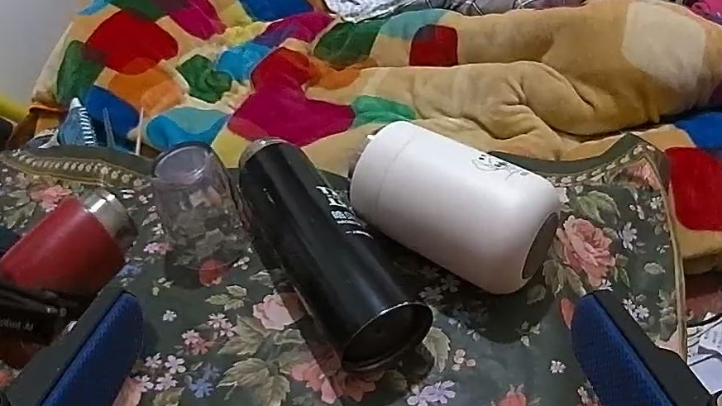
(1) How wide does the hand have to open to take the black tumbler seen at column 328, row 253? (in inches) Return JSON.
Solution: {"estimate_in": 2.3}
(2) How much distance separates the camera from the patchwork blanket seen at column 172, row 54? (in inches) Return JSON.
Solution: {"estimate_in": 33.6}
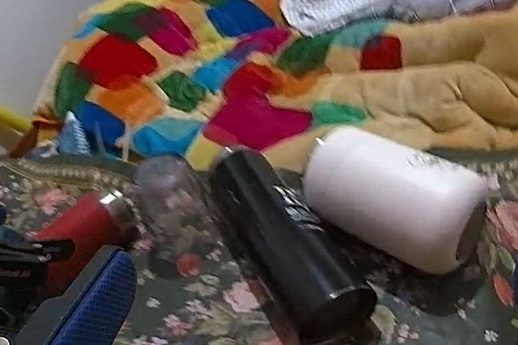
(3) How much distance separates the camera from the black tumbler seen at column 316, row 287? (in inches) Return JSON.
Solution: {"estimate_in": 10.9}
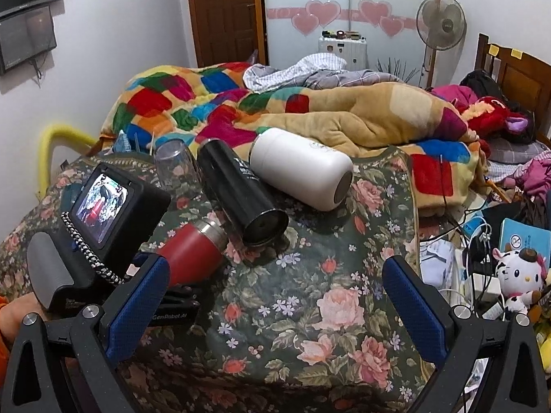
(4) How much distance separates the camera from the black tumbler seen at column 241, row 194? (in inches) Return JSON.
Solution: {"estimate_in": 12.1}
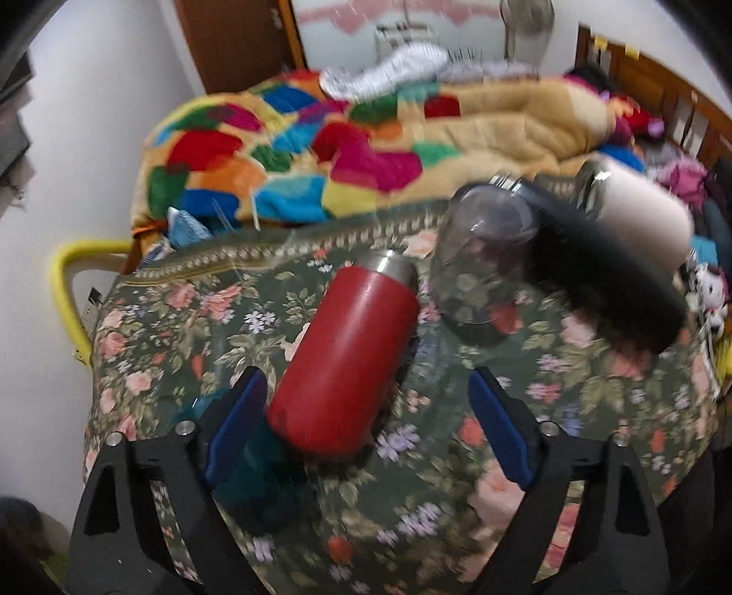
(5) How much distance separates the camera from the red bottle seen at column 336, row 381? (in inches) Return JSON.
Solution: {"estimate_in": 5.5}
